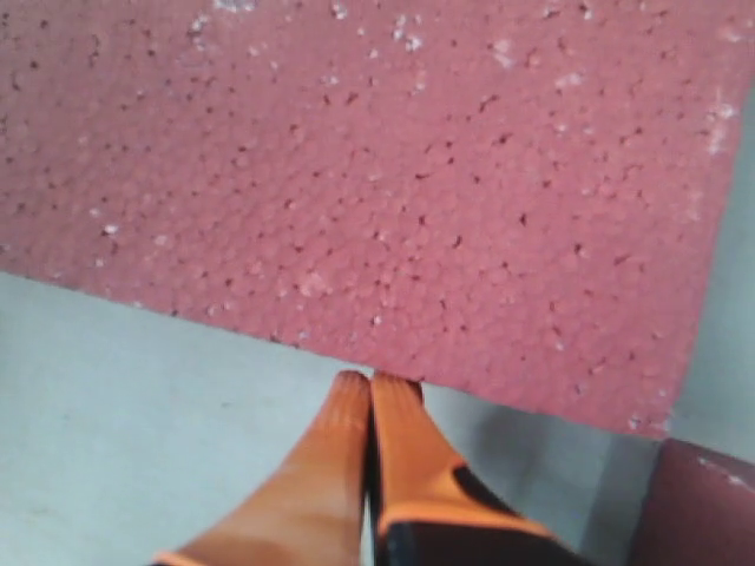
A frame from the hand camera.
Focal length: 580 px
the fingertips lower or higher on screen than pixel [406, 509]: higher
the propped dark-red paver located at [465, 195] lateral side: right
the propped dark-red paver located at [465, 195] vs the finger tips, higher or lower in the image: higher
